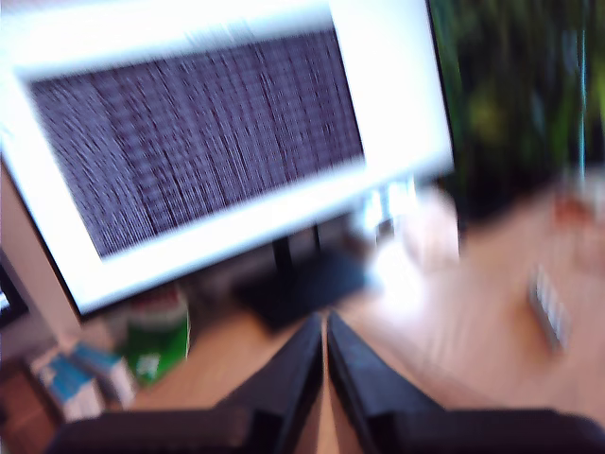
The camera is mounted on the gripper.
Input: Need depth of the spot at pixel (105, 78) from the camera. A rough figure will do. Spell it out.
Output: forty-four centimetres
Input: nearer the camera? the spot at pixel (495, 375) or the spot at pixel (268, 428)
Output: the spot at pixel (268, 428)
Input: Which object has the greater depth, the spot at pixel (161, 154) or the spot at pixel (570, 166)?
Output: the spot at pixel (570, 166)
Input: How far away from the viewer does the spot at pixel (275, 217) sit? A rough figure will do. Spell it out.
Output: fifty-four centimetres
